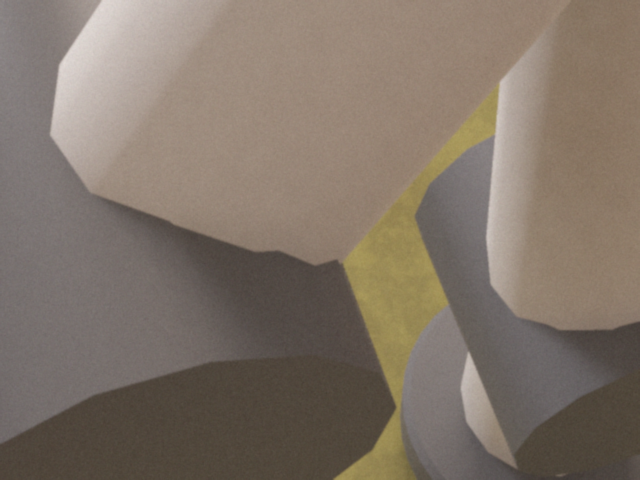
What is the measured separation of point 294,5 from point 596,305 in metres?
0.242

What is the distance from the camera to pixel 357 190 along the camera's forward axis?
27.0cm

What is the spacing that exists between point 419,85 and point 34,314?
0.305 ft

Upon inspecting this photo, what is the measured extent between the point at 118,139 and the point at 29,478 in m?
0.076

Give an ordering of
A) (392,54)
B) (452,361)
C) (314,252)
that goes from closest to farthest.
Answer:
(392,54) → (314,252) → (452,361)

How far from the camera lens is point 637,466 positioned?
604 millimetres

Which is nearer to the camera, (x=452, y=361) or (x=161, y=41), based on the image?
(x=161, y=41)

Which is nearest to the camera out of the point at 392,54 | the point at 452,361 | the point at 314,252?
the point at 392,54

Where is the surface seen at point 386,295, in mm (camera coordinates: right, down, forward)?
(37, 31, 693)

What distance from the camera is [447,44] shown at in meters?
0.247

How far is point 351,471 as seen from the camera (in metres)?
0.641

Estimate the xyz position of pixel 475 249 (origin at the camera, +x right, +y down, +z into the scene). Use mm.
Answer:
(64, 4, 506)

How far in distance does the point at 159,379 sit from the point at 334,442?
7.3 cm

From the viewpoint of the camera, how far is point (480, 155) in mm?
512

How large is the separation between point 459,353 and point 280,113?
0.401 metres

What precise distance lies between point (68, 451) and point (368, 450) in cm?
8.7

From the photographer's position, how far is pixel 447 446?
2.002 feet

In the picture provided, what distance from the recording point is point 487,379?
1.656ft

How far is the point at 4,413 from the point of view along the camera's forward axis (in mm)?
253

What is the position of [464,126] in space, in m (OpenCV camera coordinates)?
(0.088, -0.069, 0.752)

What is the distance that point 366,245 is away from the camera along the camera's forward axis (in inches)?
27.96

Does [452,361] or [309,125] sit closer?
[309,125]
